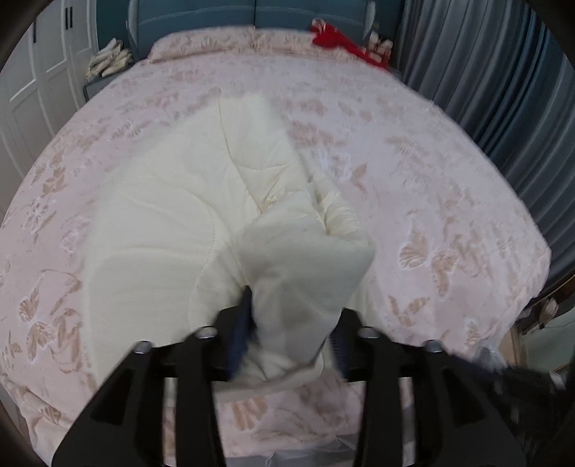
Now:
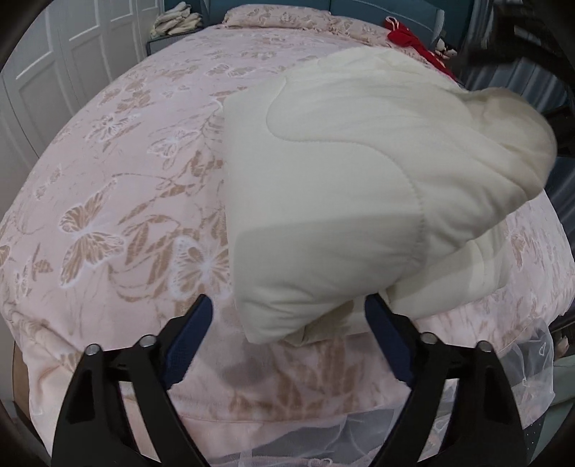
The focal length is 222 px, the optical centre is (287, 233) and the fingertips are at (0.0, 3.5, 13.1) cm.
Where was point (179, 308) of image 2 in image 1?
[89, 378]
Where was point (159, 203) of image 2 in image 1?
[69, 298]
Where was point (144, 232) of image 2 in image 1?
[63, 324]
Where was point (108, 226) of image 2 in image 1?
[45, 317]
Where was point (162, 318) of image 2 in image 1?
[83, 385]
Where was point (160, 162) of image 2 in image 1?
[67, 257]
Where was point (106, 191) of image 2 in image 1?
[39, 286]
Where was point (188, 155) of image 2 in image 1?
[83, 249]
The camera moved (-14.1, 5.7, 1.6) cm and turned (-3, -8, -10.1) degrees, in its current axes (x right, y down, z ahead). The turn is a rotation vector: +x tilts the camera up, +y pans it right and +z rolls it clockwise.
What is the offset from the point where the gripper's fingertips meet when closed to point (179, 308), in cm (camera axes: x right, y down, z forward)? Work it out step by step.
Match in image 1: (89, 378)
Lens distortion: too large to triangulate
Estimated depth ≈ 15.0 cm
Right of the camera ≈ -8.3 cm
Down from the camera ≈ 5.8 cm
From the fingertips = (right, down, depth) − fingertips = (-8.3, 5.8, 15.0) − (0.0, 3.5, 13.1) = (-8.3, 2.3, 1.9) cm
Between the fingers? no
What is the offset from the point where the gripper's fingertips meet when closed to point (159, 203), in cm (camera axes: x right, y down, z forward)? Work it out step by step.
Match in image 1: (69, 298)
Lens distortion: too large to triangulate
Estimated depth ≈ 19.8 cm
Right of the camera ≈ -13.0 cm
Down from the camera ≈ -3.0 cm
From the fingertips = (right, down, depth) − fingertips = (-13.0, -3.0, 19.8) − (0.0, 3.5, 13.1) = (-13.0, -6.5, 6.7) cm
Between the fingers? no
